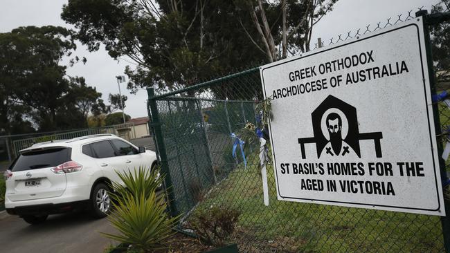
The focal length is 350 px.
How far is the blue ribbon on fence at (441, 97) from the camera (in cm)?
231.8
